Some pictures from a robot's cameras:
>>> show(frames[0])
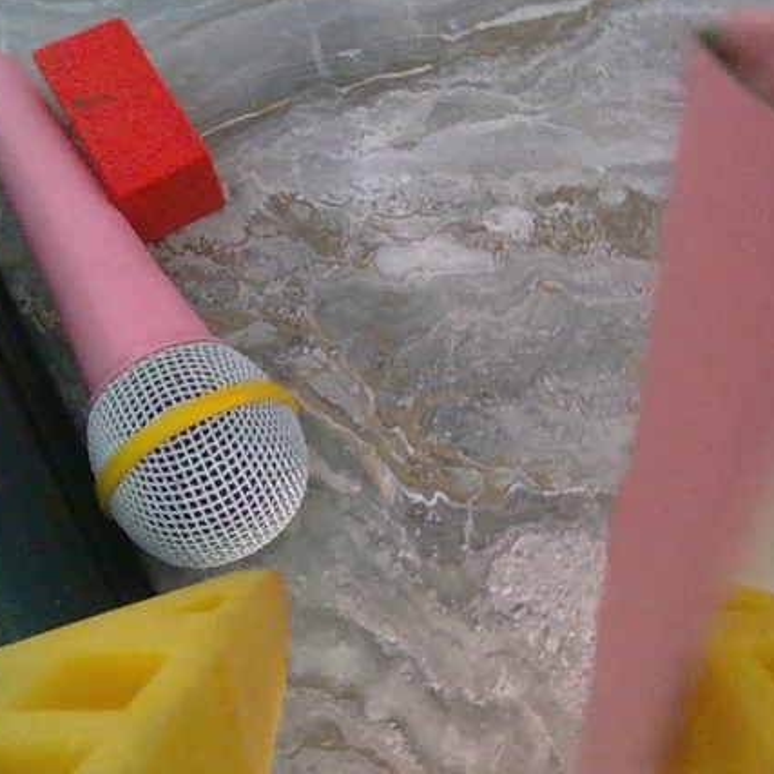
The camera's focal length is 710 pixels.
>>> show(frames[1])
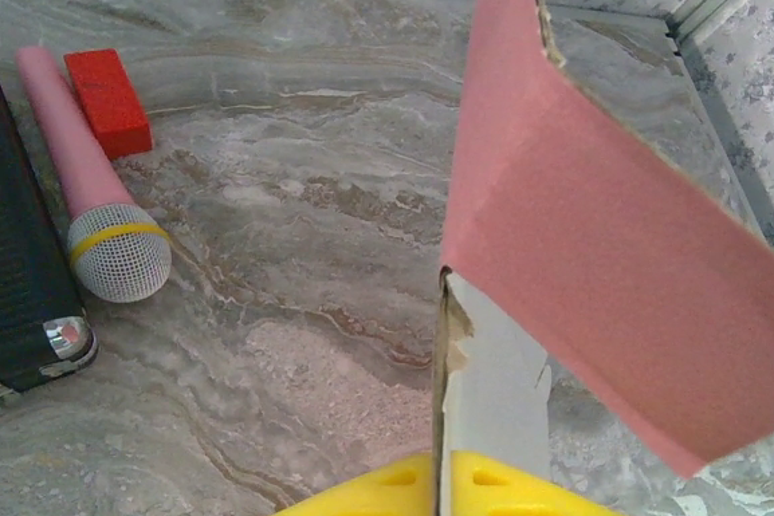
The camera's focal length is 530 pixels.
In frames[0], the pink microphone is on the left.
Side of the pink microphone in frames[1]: left.
